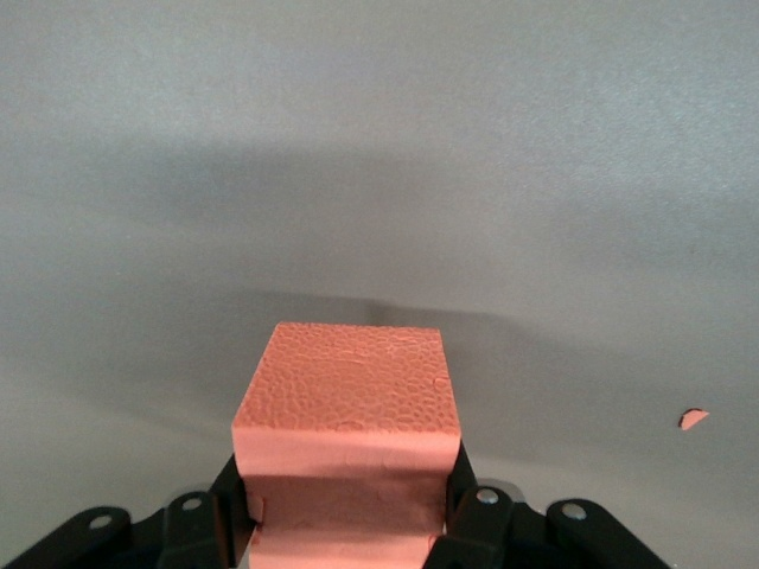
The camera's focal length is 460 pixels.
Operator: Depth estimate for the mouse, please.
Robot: Not in frame.
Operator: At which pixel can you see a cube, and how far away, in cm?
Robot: (344, 445), 12.3cm
